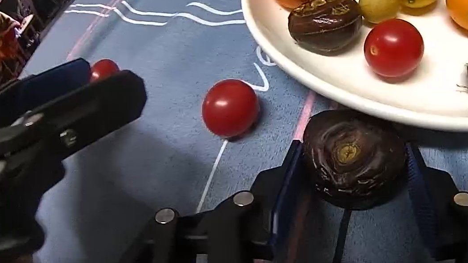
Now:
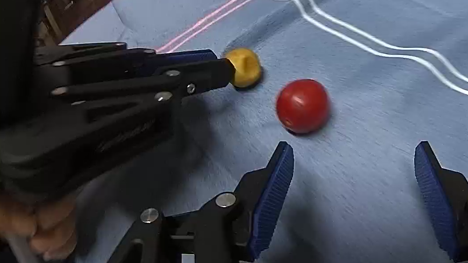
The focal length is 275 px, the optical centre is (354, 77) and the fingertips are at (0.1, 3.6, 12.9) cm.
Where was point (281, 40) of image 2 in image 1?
[104, 43]
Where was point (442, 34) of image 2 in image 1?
out of view
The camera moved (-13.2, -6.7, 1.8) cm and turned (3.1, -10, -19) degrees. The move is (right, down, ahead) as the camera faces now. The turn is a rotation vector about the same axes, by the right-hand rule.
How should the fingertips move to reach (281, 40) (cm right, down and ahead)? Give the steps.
Same point in image 1: (104, 43)
Lens distortion: too large to triangulate
Depth ≈ 20.8 cm
Right of the camera ≈ -5.8 cm
Down from the camera ≈ -2.9 cm
From the fingertips = (right, down, depth) - fingertips = (-5.8, -2.9, 20.8) - (0.1, 3.6, 12.9) = (-5.9, -6.5, 7.9) cm
Between the fingers? no
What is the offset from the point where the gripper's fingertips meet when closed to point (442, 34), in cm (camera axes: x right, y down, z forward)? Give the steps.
Same point in image 1: out of view, so can't triangulate
Depth ≈ 22.3 cm
Right of the camera ≈ 7.4 cm
Down from the camera ≈ -3.7 cm
From the fingertips = (right, down, depth) - fingertips = (7.4, -3.7, 22.3) - (0.1, 3.6, 12.9) = (7.3, -7.3, 9.4) cm
Between the fingers? no
